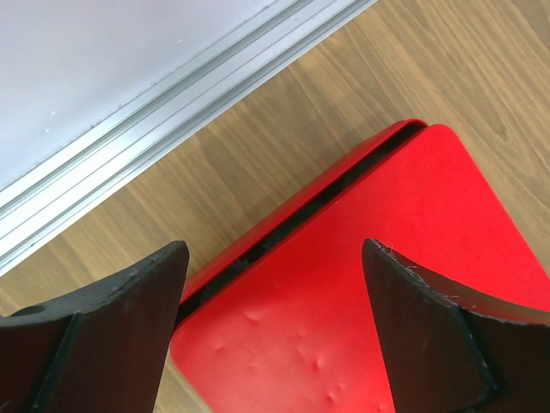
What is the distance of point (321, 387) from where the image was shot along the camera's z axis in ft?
0.575

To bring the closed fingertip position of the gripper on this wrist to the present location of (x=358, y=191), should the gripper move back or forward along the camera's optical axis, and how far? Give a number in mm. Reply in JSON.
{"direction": "forward", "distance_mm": 35}

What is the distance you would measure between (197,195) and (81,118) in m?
0.105

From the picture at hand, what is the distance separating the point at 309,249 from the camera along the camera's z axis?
179 mm

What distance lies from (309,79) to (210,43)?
0.279ft

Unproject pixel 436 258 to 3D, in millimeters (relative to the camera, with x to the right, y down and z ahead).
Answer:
(91, 31, 189)

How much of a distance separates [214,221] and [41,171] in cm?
13.3

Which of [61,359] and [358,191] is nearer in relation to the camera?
[61,359]

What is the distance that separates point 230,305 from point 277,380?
0.153 ft

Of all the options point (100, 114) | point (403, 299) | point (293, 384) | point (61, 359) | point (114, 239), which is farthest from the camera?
point (100, 114)

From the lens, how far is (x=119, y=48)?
0.244 metres

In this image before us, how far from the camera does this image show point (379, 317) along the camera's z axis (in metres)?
0.126

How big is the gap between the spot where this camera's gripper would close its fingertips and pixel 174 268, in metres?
0.042

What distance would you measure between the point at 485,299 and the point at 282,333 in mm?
113

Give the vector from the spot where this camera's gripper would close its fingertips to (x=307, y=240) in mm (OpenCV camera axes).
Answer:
(19, 2, 30)

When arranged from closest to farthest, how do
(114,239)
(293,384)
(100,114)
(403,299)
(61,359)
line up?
(61,359)
(403,299)
(293,384)
(114,239)
(100,114)

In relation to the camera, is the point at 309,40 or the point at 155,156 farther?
the point at 309,40

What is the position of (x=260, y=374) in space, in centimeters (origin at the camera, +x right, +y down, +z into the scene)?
(-0.7, 8.8, 17.1)

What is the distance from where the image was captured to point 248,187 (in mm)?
252

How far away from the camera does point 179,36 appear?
0.854ft

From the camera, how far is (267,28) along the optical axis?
27.5cm

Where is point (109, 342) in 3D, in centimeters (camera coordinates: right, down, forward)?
(-4.1, 3.5, 8.3)

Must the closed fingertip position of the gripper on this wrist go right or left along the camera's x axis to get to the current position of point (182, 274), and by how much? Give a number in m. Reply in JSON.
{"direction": "left", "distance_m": 0.038}

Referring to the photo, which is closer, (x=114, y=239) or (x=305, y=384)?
(x=305, y=384)

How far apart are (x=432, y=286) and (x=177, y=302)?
9.6 centimetres

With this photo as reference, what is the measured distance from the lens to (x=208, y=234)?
0.245 metres

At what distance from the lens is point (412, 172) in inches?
7.48
